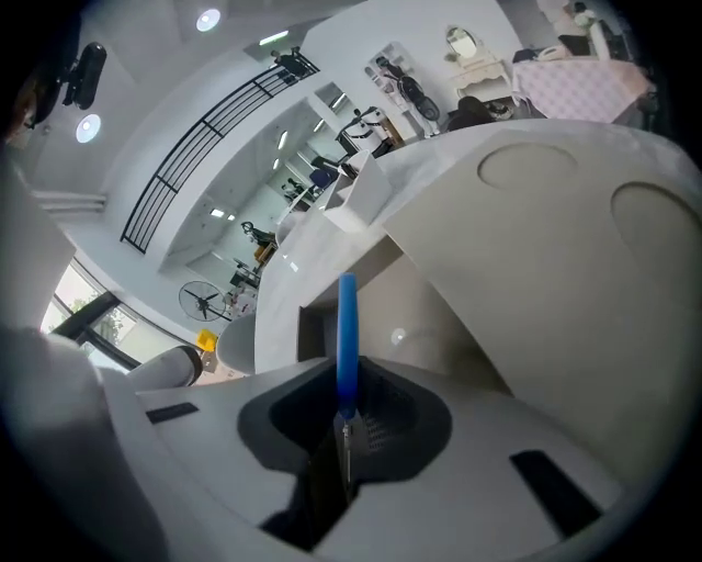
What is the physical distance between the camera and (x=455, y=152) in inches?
8.86

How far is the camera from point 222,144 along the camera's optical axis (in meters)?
2.221

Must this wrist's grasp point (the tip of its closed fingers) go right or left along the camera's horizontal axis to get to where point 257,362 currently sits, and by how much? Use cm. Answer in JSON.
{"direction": "left", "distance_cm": 19.6}

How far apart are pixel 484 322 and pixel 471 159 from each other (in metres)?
0.150

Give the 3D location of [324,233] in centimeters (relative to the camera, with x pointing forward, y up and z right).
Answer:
(42.3, 11.4, -7.7)

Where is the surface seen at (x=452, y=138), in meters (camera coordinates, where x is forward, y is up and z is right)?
(0.258, 0.293, 0.211)

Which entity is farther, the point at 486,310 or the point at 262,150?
the point at 262,150

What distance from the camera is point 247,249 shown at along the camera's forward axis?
5645 millimetres

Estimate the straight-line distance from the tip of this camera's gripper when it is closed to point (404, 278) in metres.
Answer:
0.096

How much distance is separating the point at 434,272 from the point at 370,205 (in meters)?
0.215

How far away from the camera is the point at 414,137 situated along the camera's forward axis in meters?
2.617

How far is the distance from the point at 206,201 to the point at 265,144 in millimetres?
2107

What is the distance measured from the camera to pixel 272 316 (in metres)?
0.363

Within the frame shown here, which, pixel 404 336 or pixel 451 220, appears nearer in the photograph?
pixel 451 220

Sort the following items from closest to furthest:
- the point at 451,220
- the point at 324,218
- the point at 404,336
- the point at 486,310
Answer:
the point at 486,310
the point at 451,220
the point at 404,336
the point at 324,218

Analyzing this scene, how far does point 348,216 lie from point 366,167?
0.293 ft

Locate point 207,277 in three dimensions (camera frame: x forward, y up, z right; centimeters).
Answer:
(386.6, -1.9, -420.5)

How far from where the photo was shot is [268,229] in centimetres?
576.1

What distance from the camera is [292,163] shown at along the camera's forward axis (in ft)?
17.461

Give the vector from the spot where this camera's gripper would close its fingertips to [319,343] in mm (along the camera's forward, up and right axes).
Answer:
(77, -25, -32)

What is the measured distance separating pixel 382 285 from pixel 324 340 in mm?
96

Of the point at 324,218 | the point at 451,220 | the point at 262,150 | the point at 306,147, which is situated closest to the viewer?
the point at 451,220

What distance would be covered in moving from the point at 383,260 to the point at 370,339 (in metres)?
0.085

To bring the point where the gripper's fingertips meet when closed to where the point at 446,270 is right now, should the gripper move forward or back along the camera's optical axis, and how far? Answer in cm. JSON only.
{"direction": "back", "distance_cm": 2.1}

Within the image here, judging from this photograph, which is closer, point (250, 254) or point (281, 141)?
point (281, 141)

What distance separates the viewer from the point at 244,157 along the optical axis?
9.673 ft

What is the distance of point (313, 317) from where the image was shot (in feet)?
0.671
